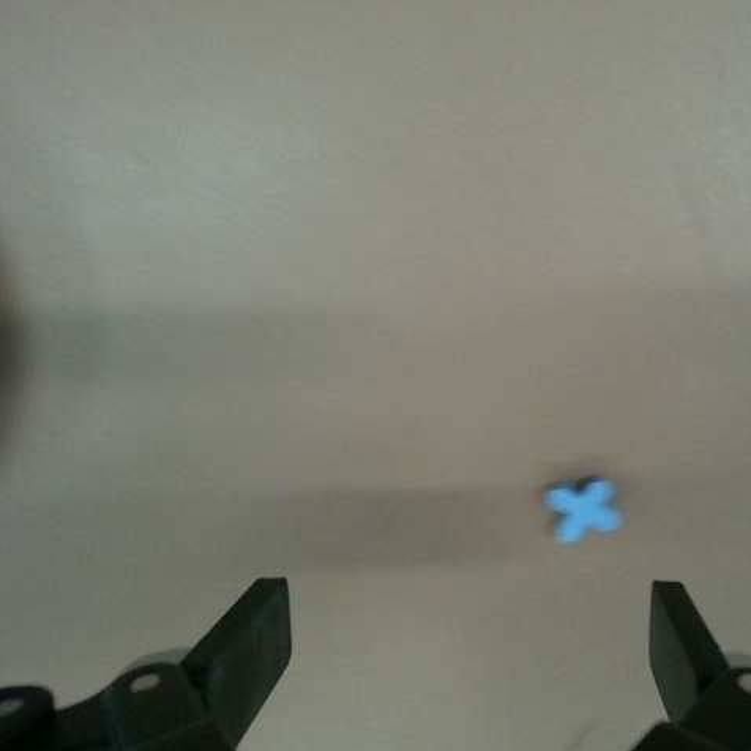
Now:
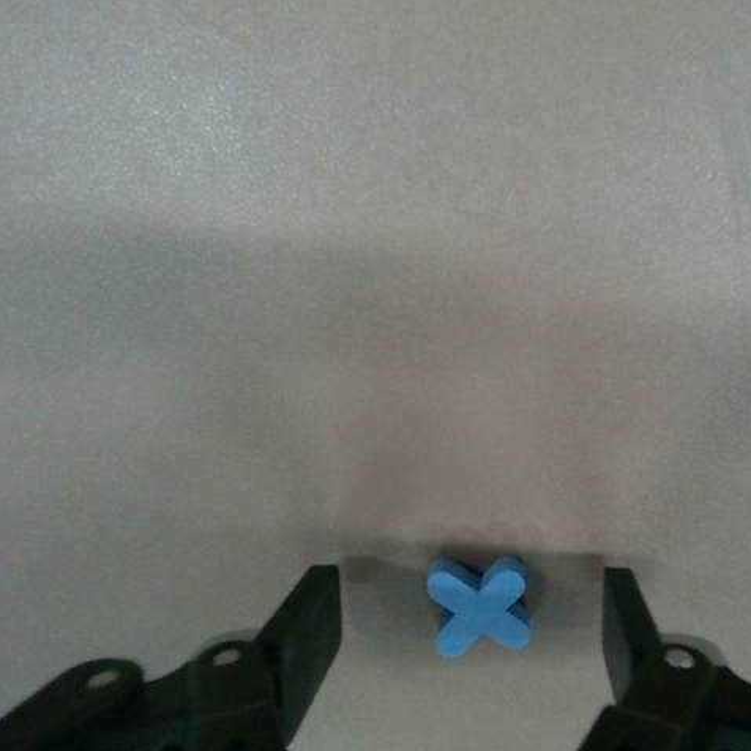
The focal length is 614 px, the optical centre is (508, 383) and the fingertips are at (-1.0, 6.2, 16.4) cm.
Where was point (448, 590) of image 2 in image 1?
[563, 499]
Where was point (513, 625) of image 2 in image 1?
[607, 515]
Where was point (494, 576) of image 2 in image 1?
[593, 486]
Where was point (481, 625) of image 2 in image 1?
[587, 519]
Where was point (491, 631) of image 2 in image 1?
[594, 522]
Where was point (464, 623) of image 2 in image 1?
[576, 519]
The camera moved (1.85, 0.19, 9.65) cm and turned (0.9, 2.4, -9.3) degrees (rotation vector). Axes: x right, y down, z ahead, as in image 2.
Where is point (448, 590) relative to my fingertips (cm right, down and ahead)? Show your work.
Match in image 1: (563, 499)
Lens distortion: small
Without the rotation = (563, 499) rotated by (-0.9, -2.4, 9.3) degrees = (517, 514)
Disparity in y = 514 - 590 = -76 px
Pixels from centre = 514 - 383 = 131 px
Depth = (focal length · move down - pixels from centre · move ahead) / disparity = (614 · 0.19 - 131 · 9.65) / (-76) = (116.66 - 1264.15) / (-76) = -1147.49 / (-76) = 15.1 cm
Right of the camera = (x - centre x) · depth / focal length = (448 - 508) · 15.1 / 614 = -1.5 cm
Down from the camera = (y - centre y) · depth / focal length = (590 - 383) · 15.1 / 614 = 5.1 cm
From the fingertips = (right, down, depth) - fingertips = (-1.5, 5.1, 15.1) - (-1.0, 6.2, 16.4) = (-0.5, -1.1, -1.3) cm
Between the fingers? maybe
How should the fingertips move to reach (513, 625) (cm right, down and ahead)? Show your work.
Match in image 1: (607, 515)
Lens distortion: small
Without the rotation = (607, 515) rotated by (-0.9, -2.4, 9.3) degrees = (558, 537)
Disparity in y = 537 - 625 = -88 px
Pixels from centre = 537 - 383 = 154 px
Depth = (focal length · move down - pixels from centre · move ahead) / disparity = (614 · 0.19 - 154 · 9.65) / (-88) = (116.66 - 1486.1) / (-88) = -1369.44 / (-88) = 15.6 cm
Right of the camera = (x - centre x) · depth / focal length = (513 - 508) · 15.6 / 614 = 0.1 cm
Down from the camera = (y - centre y) · depth / focal length = (625 - 383) · 15.6 / 614 = 6.1 cm
From the fingertips = (right, down, depth) - fingertips = (0.1, 6.1, 15.6) - (-1.0, 6.2, 16.4) = (1.1, -0.1, -0.8) cm
Between the fingers? yes
